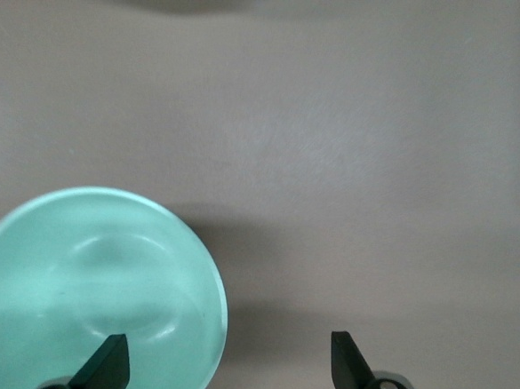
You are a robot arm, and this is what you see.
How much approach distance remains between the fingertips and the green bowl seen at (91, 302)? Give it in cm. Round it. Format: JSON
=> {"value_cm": 6}
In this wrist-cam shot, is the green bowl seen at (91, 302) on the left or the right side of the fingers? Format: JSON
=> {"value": "left"}
